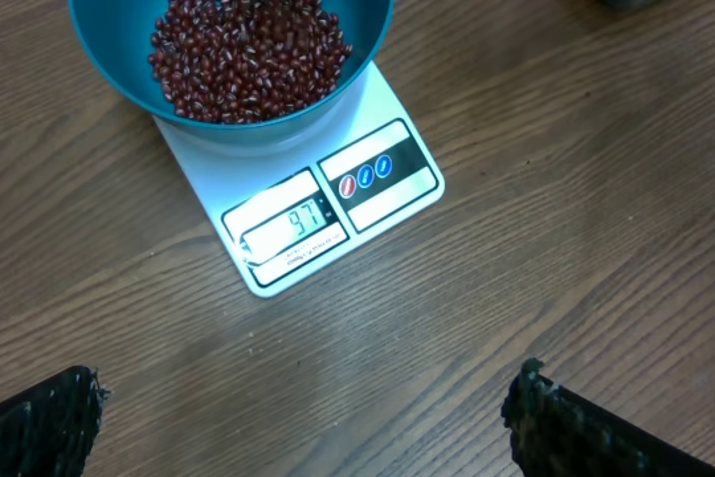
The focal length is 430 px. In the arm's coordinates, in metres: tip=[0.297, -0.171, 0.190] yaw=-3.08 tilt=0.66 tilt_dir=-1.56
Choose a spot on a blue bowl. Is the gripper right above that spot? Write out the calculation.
Blue bowl: at (113, 21)
Where the gripper would land: (296, 348)
Error right in the picture ≈ -0.109 m
Error up in the picture ≈ 0.185 m
Picture right, in the arm's axes = (cos(yaw), sin(yaw)) = (cos(-3.08), sin(-3.08)) = (-0.998, -0.062)
Picture up, in the arm's axes = (-sin(yaw), cos(yaw)) = (0.062, -0.998)
Move = error right × picture right + error up × picture up = -0.109 × (-0.998, -0.062) + 0.185 × (0.062, -0.998) = (0.120, -0.178) m
Target = tip + move = (0.297, -0.171) + (0.120, -0.178) = (0.417, -0.349) m
Length of the move = √(0.120² + (-0.178)²) = 0.215 m
Lined up (within 0.02 m)? 0.215 ≥ 0.02, so no
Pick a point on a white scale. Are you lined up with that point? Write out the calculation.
White scale: at (303, 196)
Where the gripper would land: (296, 348)
Error right in the picture ≈ 0.003 m
Error up in the picture ≈ 0.099 m
Picture right, in the arm's axes = (cos(yaw), sin(yaw)) = (cos(-3.08), sin(-3.08)) = (-0.998, -0.062)
Picture up, in the arm's axes = (-sin(yaw), cos(yaw)) = (0.062, -0.998)
Move = error right × picture right + error up × picture up = 0.003 × (-0.998, -0.062) + 0.099 × (0.062, -0.998) = (0.003, -0.099) m
Target = tip + move = (0.297, -0.171) + (0.003, -0.099) = (0.300, -0.270) m
Length of the move = √(0.003² + (-0.099)²) = 0.099 m
Lined up (within 0.02 m)? 0.099 ≥ 0.02, so no
